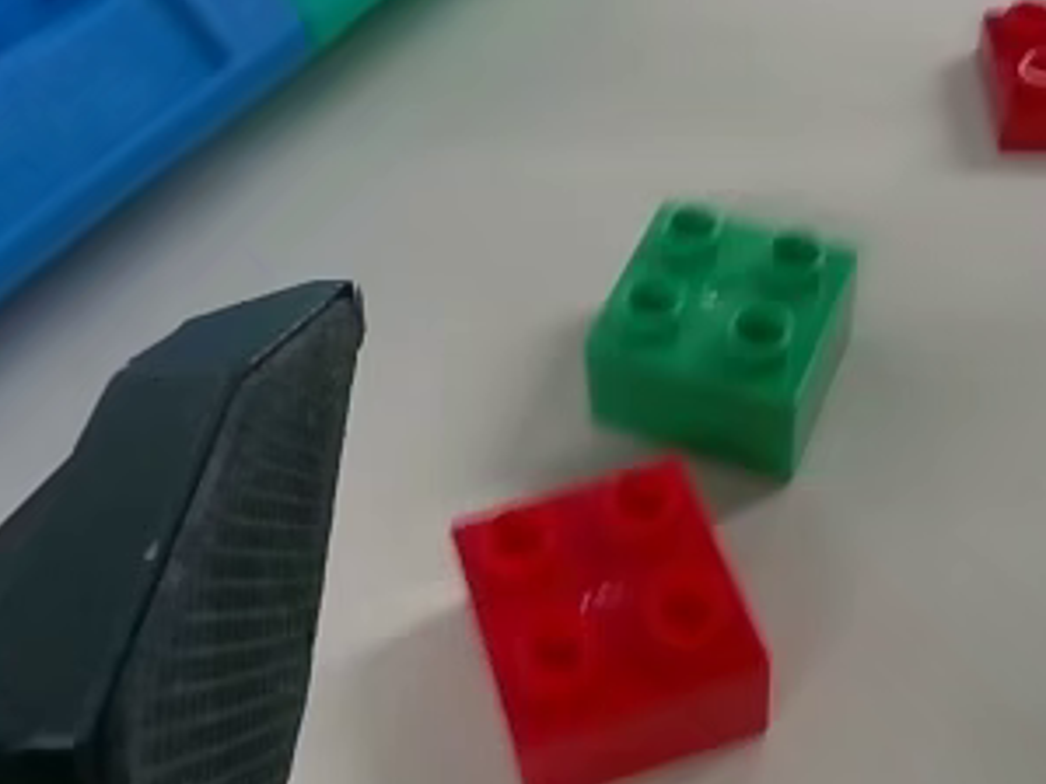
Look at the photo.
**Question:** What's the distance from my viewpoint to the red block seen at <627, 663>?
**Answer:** About 16.3 cm.

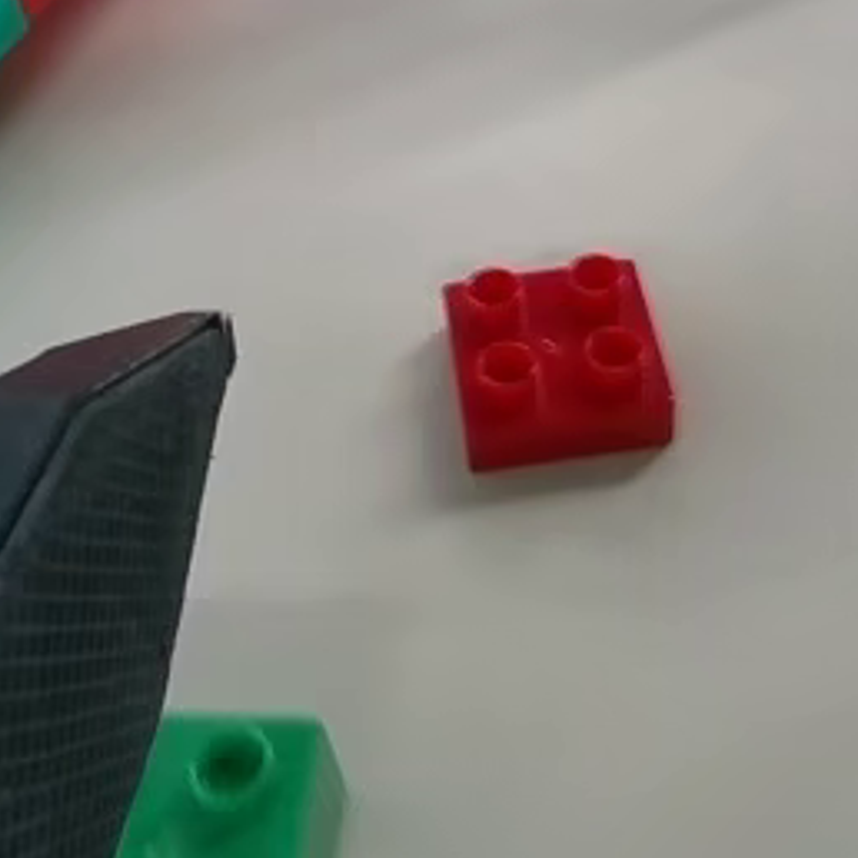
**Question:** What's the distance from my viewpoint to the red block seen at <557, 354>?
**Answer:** About 20.0 cm.

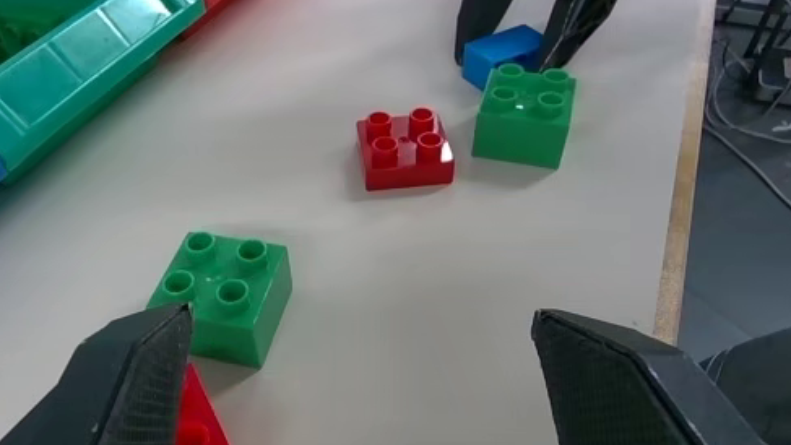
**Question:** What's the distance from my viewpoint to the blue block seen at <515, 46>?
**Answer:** About 26.4 cm.

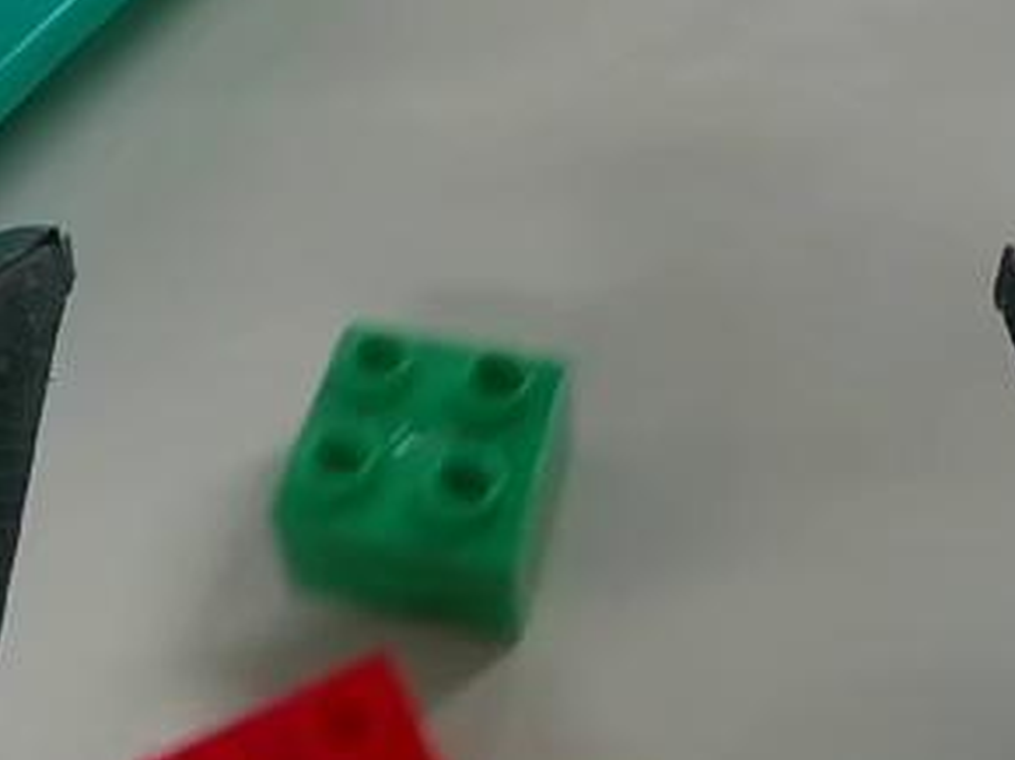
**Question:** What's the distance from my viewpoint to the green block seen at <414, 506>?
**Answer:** About 17.0 cm.

